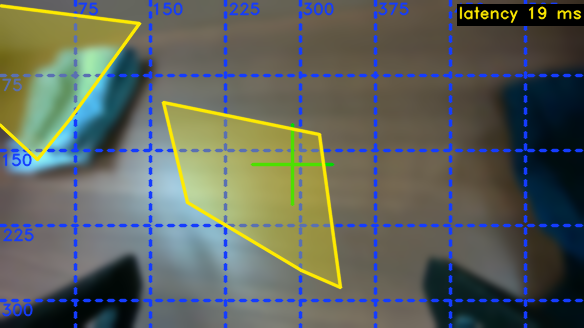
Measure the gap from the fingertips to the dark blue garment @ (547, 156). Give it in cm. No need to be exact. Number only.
42
